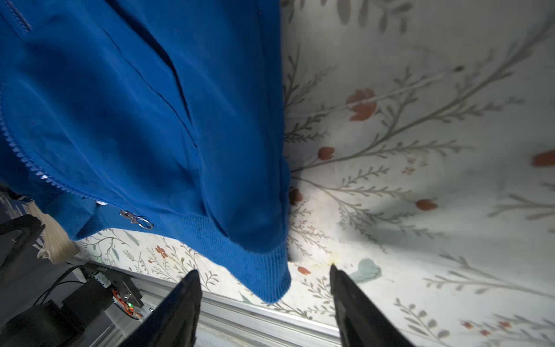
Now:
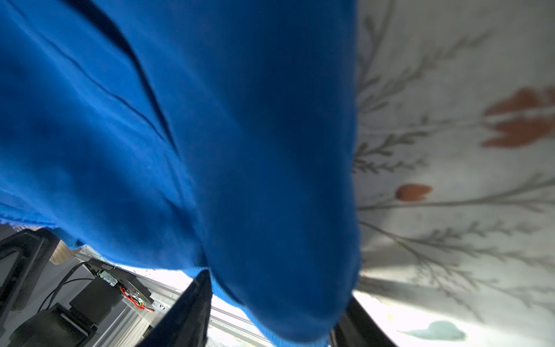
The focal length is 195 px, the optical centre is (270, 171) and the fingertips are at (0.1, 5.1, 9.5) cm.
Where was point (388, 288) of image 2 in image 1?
[327, 235]
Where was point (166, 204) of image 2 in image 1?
[177, 166]
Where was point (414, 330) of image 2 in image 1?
[351, 273]
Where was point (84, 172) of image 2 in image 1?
[125, 142]
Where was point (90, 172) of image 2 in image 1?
[129, 143]
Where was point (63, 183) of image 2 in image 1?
[112, 147]
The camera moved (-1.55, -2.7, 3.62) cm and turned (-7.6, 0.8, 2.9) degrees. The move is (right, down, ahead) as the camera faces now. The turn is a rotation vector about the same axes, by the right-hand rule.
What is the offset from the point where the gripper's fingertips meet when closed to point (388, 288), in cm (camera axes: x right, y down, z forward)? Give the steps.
Same point in image 1: (327, 235)
Lens distortion: small
Corrected for the turn = (327, 235) rotated by (7.6, -0.8, -2.9) degrees = (325, 204)
Disparity in y = 204 - 288 = -84 px
Pixels from centre = 204 - 171 = 33 px
Depth = (focal length * move down - pixels from centre * move ahead) / disparity = (195 * (-2.7) - 33 * 3.62) / (-84) = (-526.5 - 119.46) / (-84) = -645.96 / (-84) = 7.7 cm
Right of the camera: about 4.7 cm
Down from the camera: about 4.3 cm
From the fingertips = (right, down, depth) - fingertips = (4.7, 4.3, 7.7) - (0.1, 5.1, 9.5) = (4.6, -0.8, -1.8) cm
Would the fingertips close on that exact spot? maybe
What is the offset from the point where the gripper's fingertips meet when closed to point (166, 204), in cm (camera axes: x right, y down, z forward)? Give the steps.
Same point in image 1: (177, 166)
Lens distortion: small
Corrected for the turn = (177, 166) rotated by (7.6, -0.8, -2.9) degrees = (172, 145)
Disparity in y = 145 - 204 = -59 px
Pixels from centre = 145 - 171 = -26 px
Depth = (focal length * move down - pixels from centre * move ahead) / disparity = (195 * (-2.7) - (-26) * 3.62) / (-59) = (-526.5 - (-94.12)) / (-59) = -432.38 / (-59) = 7.3 cm
Right of the camera = (x - centre x) * depth / focal length = (166 - 270) * 7.3 / 195 = -3.9 cm
Down from the camera = (y - centre y) * depth / focal length = (204 - 171) * 7.3 / 195 = 1.2 cm
From the fingertips = (right, down, depth) - fingertips = (-3.9, 1.2, 7.3) - (0.1, 5.1, 9.5) = (-4.0, -3.9, -2.2) cm
Would the fingertips close on that exact spot? no
